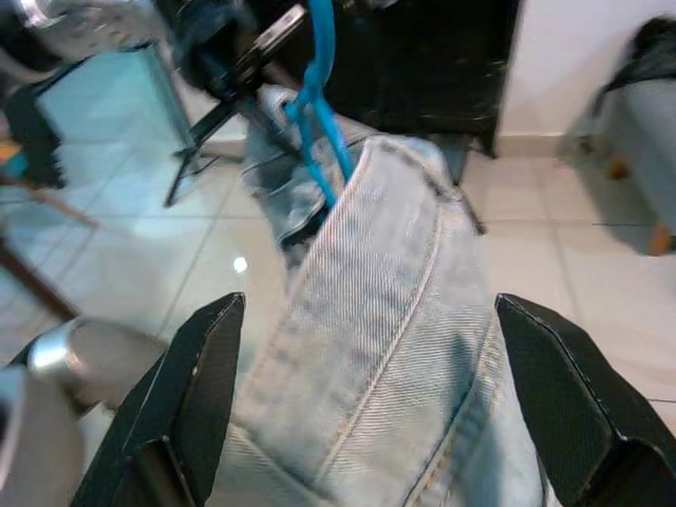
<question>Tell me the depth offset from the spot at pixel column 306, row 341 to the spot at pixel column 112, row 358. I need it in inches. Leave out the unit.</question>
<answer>12.4</answer>
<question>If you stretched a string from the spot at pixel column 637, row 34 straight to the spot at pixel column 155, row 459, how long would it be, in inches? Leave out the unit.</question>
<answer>53.3</answer>
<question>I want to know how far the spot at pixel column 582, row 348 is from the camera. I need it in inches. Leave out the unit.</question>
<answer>3.2</answer>
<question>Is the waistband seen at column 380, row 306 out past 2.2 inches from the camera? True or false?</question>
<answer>true</answer>
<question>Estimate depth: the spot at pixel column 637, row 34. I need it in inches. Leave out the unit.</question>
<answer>41.0</answer>
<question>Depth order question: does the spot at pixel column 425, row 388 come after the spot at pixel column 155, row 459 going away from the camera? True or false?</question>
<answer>true</answer>
